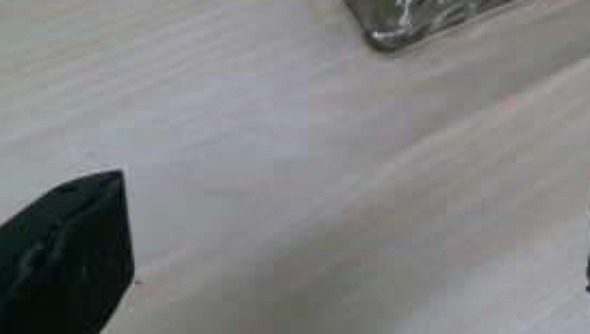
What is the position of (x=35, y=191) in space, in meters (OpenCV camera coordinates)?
(-0.089, 0.009, 0.166)

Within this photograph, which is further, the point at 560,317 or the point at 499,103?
the point at 499,103

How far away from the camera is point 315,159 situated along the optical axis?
17.3 cm

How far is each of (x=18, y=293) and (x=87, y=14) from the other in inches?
6.06

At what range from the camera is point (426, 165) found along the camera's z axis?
0.173 meters

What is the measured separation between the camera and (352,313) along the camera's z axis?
0.515ft

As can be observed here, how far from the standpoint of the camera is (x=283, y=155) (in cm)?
17.3

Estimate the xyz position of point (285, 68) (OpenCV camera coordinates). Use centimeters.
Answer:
(-0.4, -3.8, 18.3)

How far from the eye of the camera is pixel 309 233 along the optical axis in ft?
0.540

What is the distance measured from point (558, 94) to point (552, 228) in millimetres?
56

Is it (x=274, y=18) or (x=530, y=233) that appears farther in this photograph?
(x=274, y=18)

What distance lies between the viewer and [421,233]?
166mm

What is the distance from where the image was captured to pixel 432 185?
17.1 centimetres

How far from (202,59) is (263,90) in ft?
0.088

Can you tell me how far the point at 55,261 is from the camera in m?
0.070

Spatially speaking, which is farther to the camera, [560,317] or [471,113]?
[471,113]

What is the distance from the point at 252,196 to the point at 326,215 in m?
0.027

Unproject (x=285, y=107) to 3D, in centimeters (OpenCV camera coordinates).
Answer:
(-0.3, -2.3, 17.8)

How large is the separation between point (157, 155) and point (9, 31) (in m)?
0.078

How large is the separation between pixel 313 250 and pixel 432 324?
0.047m

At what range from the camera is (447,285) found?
160 millimetres
